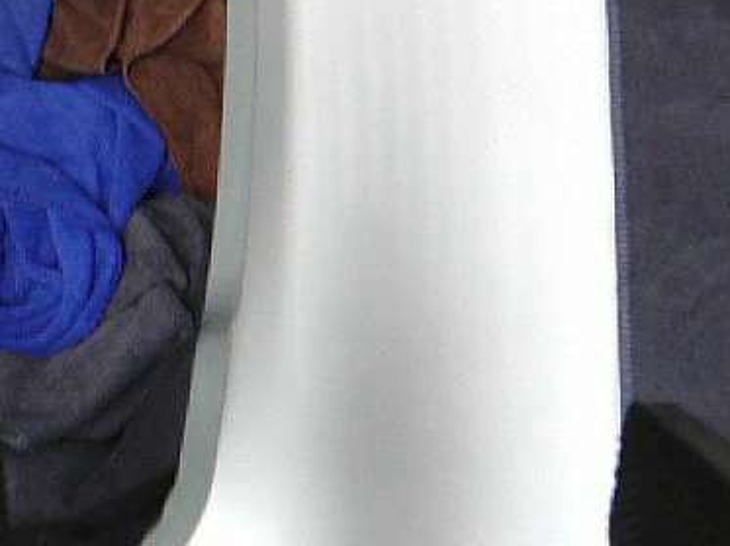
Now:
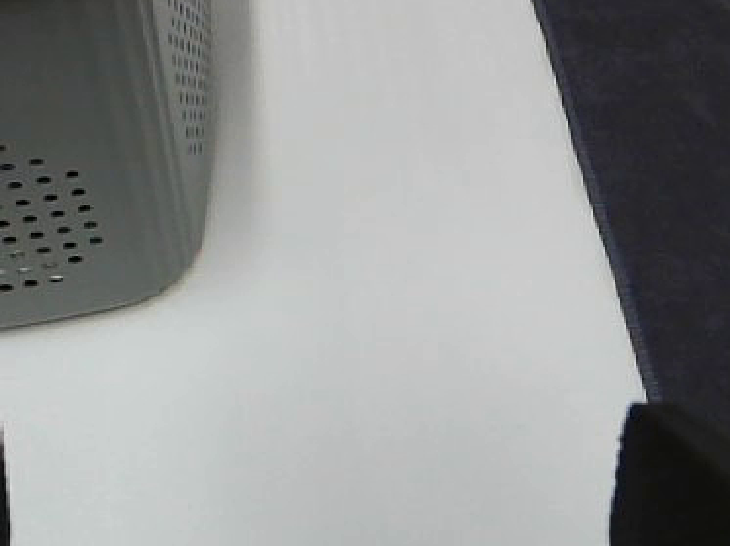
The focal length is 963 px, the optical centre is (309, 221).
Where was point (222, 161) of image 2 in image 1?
[245, 342]
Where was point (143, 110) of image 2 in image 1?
hidden
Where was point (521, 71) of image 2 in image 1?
[583, 246]
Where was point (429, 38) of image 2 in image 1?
[488, 180]
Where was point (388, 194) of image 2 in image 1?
[419, 411]
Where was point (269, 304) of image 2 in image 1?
[285, 545]
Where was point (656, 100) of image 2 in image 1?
[722, 311]
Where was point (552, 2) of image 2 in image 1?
[635, 140]
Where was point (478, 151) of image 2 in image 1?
[520, 361]
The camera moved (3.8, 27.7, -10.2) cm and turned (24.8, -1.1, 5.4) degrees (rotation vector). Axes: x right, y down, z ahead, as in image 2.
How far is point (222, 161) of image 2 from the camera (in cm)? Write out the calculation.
Same point in image 1: (245, 342)
Lens distortion: small
With the camera's turn undone = (245, 342) rotated by (-24.8, 1.1, -5.4) degrees = (290, 827)
Parallax in y = 827 - 161 = 666 px
Pixels from centre = 827 - 221 = 606 px
Depth = (focal length × move down - pixels from centre × move ahead) / parallax = (963 × 27.7 - 606 × (-10.2)) / 666 = (26675.1 - (-6181.2)) / 666 = 32856.3 / 666 = 49.3 cm
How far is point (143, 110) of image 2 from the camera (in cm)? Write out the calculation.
Same point in image 1: hidden, so can't triangulate
Estimated depth ≈ 35.4 cm
